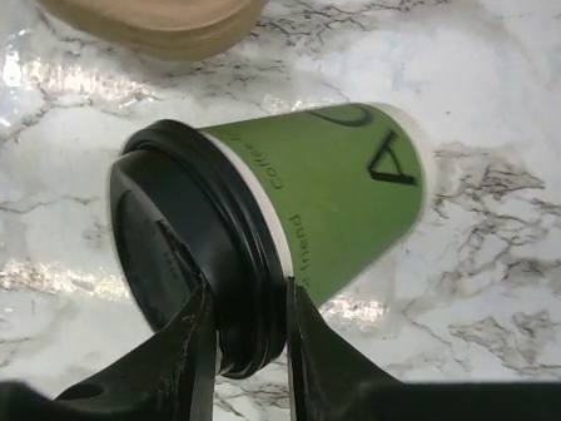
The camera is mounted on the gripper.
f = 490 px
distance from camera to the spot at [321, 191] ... 15.9 centimetres.
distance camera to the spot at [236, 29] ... 18.1 centimetres.
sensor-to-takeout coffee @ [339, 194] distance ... 16.5 centimetres.
